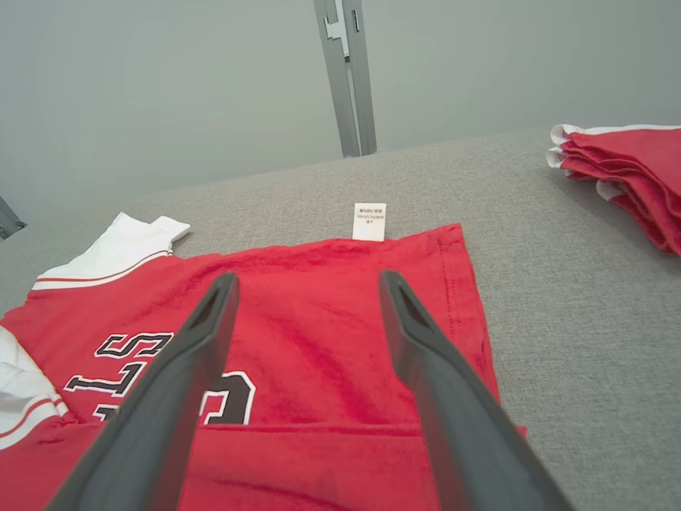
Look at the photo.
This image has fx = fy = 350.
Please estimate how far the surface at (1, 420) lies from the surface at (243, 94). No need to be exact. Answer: 66 centimeters
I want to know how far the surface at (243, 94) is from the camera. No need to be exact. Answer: 69 centimeters
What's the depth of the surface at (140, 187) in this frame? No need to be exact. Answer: 83 centimeters
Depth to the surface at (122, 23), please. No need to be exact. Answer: 60 centimeters
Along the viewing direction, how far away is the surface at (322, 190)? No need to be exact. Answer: 40 centimeters
